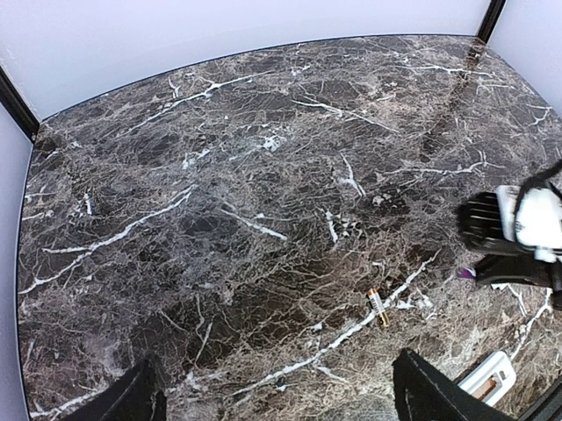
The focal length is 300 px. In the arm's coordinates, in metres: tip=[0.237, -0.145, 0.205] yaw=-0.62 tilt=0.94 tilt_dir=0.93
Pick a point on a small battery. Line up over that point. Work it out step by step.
Small battery: at (373, 296)
Spot straight below the gripper: (275, 370)
Error right in the picture ≈ 0.103 m
Error up in the picture ≈ 0.070 m
Picture right, in the arm's axes = (cos(yaw), sin(yaw)) = (cos(-0.62), sin(-0.62)) = (0.814, -0.581)
Picture up, in the arm's axes = (-sin(yaw), cos(yaw)) = (0.581, 0.814)
Move = error right · picture right + error up · picture up = 0.103 · (0.814, -0.581) + 0.070 · (0.581, 0.814) = (0.125, -0.003) m
Goal = tip + move = (0.237, -0.145) + (0.125, -0.003) = (0.362, -0.148) m
Distance to move = √(0.125² + (-0.003)²) = 0.125 m
Lined up to begin with (within 0.02 m)? 0.125 ≥ 0.02, so no
